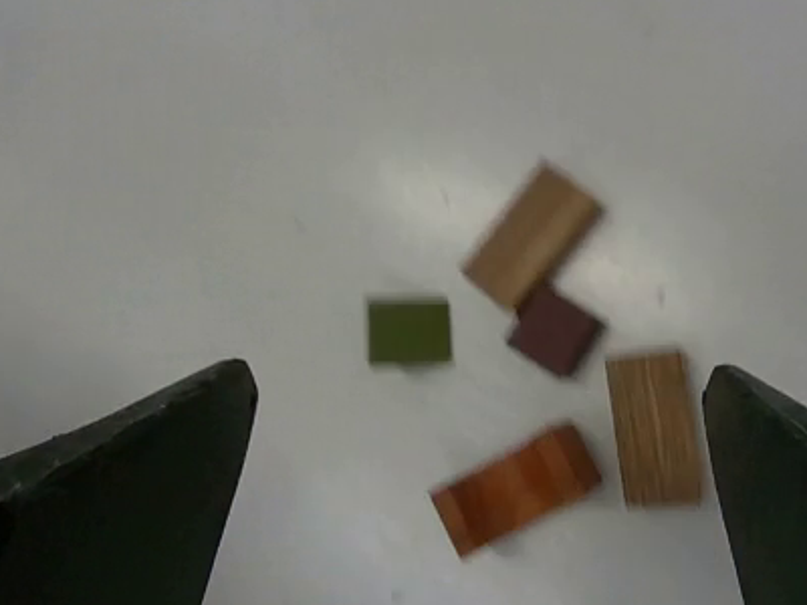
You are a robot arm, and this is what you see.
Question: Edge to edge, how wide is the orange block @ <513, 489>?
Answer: Maybe 1.2 in.

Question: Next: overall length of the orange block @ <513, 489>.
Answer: My estimate is 2.7 in.

